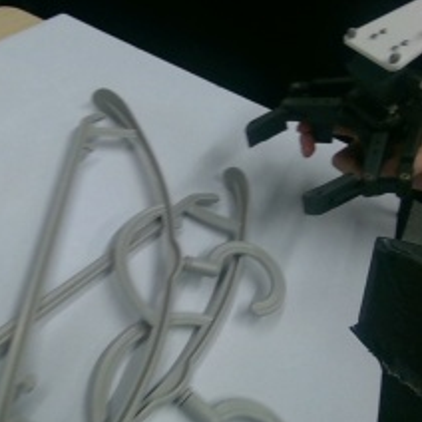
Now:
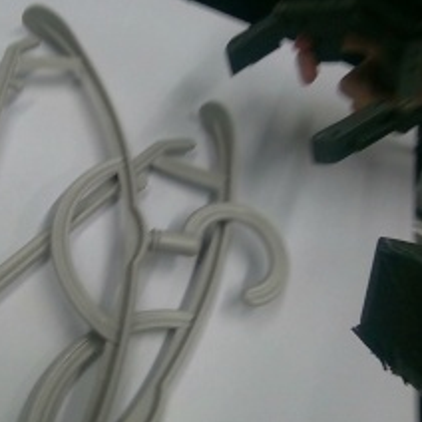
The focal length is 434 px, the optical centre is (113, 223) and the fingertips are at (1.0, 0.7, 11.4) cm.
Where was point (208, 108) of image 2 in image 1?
[230, 171]
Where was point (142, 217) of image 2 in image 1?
[178, 247]
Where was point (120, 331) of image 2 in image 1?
[162, 321]
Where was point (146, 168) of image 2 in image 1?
[182, 213]
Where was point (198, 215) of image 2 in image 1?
[219, 249]
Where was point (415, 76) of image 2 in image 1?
[377, 157]
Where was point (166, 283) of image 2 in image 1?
[194, 295]
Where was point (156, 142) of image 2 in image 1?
[190, 195]
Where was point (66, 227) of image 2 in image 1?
[125, 249]
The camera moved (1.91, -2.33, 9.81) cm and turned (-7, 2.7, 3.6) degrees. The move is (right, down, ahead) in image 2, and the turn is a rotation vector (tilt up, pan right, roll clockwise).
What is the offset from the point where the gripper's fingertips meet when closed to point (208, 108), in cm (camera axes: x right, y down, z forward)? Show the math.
In image 1: (230, 171)
Lens distortion: small
With the camera's turn undone = (230, 171) rotated by (7, -2.7, -3.6) degrees = (206, 110)
Parallax in x = 206 - 208 = -2 px, too small to triangulate
Estimated depth ~ 32.7 cm
Right of the camera = (x - centre x) * depth / focal length = (208 - 113) * 32.7 / 434 = 7.2 cm
Down from the camera = (y - centre y) * depth / focal length = (108 - 223) * 32.7 / 434 = -8.7 cm
From the fingertips = (right, down, depth) - fingertips = (7.2, -8.7, 32.7) - (1.0, 0.7, 11.4) = (6.2, -9.4, 21.3) cm
Between the fingers? no
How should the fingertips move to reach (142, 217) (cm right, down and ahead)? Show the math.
In image 1: (178, 247)
Lens distortion: small
With the camera's turn undone = (178, 247) rotated by (7, -2.7, -3.6) degrees = (157, 190)
Parallax in y = 190 - 217 = -27 px
Pixels from centre = 190 - 223 = -33 px
Depth = (focal length * move down - pixels from centre * move ahead) / parallax = (434 * (-2.33) - (-33) * 9.81) / (-27) = (-1011.22 - (-323.73)) / (-27) = -687.49 / (-27) = 25.5 cm
Right of the camera = (x - centre x) * depth / focal length = (142 - 113) * 25.5 / 434 = 1.7 cm
Down from the camera = (y - centre y) * depth / focal length = (217 - 223) * 25.5 / 434 = -0.4 cm
From the fingertips = (right, down, depth) - fingertips = (1.7, -0.4, 25.5) - (1.0, 0.7, 11.4) = (0.7, -1.1, 14.1) cm
Between the fingers? no
